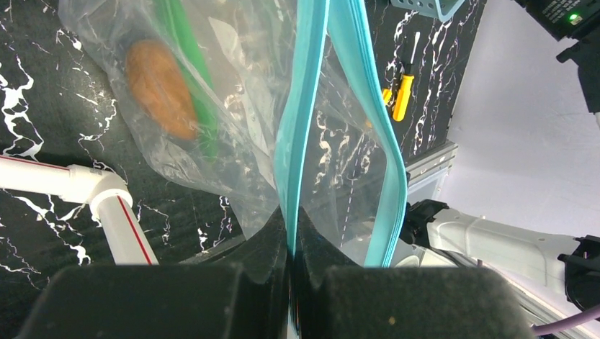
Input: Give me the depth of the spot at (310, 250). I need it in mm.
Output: Estimated at 89 mm.
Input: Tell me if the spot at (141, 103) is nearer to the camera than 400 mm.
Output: yes
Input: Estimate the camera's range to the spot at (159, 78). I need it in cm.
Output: Somewhere near 28.5 cm.
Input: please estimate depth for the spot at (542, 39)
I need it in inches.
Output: 22.8 in or so.
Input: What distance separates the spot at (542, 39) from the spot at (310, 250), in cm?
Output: About 71.3 cm, straight-line.
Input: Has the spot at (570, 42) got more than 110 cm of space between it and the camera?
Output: no
